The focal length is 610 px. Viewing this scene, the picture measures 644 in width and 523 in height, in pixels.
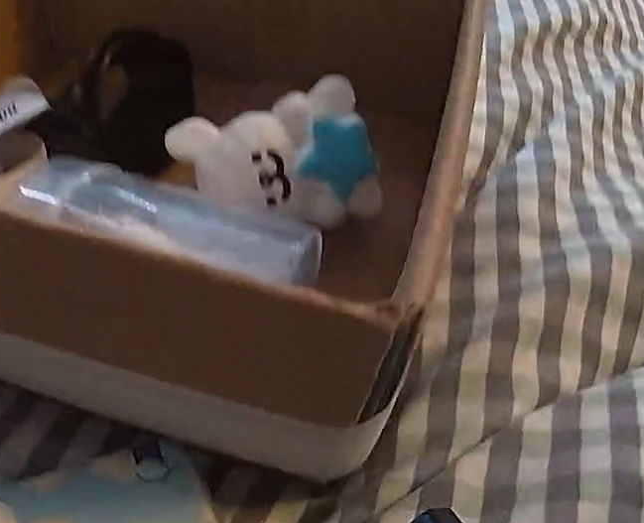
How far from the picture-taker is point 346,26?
0.824ft

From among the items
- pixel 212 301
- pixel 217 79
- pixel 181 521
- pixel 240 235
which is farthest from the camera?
pixel 217 79

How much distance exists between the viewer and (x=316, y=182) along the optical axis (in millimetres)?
203

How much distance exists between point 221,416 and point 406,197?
0.448 feet

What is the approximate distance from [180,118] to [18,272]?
150 mm

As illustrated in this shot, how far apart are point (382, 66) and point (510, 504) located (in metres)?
0.185

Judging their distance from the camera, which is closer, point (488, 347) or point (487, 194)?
point (488, 347)

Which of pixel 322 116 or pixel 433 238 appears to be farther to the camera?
pixel 322 116

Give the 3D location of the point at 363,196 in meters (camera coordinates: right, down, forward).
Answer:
(0.015, -0.023, 0.216)

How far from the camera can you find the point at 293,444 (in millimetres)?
140

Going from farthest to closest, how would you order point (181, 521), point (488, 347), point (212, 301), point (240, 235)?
point (488, 347)
point (240, 235)
point (181, 521)
point (212, 301)

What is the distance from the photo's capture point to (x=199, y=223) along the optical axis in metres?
0.174

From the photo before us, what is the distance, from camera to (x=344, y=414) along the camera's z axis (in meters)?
0.120

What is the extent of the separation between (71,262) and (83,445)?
9.9 centimetres

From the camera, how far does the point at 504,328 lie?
0.199 meters

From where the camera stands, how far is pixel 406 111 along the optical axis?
0.275m

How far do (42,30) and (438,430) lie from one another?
26.7 centimetres

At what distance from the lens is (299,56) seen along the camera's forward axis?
0.270 m

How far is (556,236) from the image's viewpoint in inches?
9.15

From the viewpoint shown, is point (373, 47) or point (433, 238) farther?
point (373, 47)

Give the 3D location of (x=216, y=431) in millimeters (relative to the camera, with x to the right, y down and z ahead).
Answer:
(-26, 42, 148)

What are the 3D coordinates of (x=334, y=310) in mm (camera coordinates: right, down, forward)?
(2, 7, 93)

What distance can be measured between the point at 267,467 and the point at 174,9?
20.6 centimetres
